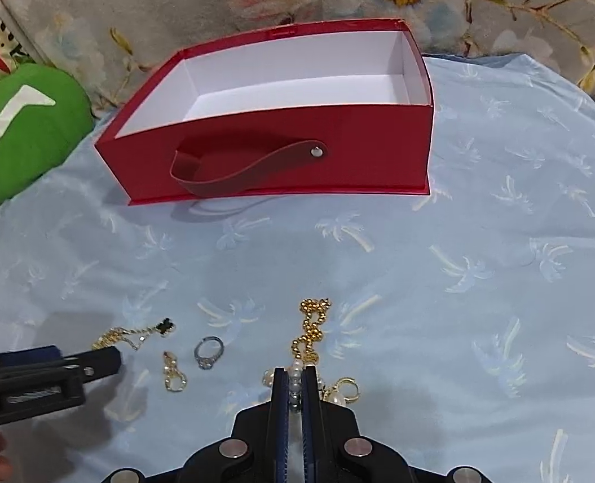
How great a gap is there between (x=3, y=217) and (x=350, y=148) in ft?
1.991

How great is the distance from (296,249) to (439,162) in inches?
7.32

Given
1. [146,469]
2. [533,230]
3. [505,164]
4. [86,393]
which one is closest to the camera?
[146,469]

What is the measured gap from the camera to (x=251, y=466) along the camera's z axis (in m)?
0.067

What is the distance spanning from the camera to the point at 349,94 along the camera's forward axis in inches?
17.02

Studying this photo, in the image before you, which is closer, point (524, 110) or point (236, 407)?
point (236, 407)

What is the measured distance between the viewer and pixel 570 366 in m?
0.164

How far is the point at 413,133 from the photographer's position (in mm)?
262

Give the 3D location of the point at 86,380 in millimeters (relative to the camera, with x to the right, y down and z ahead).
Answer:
(-126, 78, 168)

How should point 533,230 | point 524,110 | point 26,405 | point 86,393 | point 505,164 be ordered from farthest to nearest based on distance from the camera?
point 524,110 > point 505,164 > point 533,230 > point 86,393 > point 26,405

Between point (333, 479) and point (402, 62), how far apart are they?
499mm

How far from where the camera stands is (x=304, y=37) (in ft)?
1.400

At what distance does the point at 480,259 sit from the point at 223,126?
0.233m

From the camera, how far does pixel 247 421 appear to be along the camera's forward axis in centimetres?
8.5

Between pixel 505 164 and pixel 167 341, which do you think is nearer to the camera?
pixel 167 341

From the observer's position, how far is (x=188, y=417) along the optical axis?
18.4cm

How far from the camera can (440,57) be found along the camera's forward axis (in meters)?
0.461

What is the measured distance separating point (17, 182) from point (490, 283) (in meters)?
0.778

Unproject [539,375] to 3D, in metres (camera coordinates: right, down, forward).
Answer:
(0.151, 0.076, 0.166)

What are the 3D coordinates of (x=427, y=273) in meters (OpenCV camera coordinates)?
(0.093, 0.021, 0.239)

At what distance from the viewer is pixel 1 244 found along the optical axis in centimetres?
40.3

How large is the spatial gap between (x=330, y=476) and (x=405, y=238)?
0.740 feet

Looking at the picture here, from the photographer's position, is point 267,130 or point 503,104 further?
point 503,104
